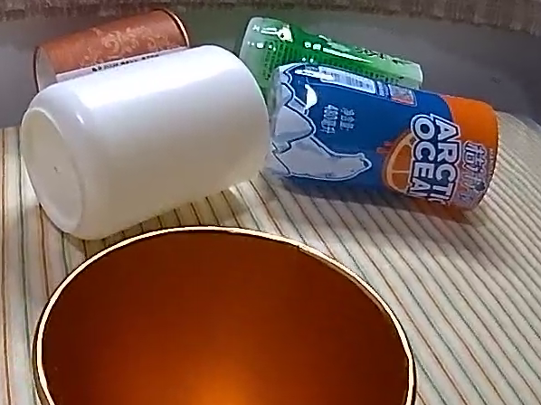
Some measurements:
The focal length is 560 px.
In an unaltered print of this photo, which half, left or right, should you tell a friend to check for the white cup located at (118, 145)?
left
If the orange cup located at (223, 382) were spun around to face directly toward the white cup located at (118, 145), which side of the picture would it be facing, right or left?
left
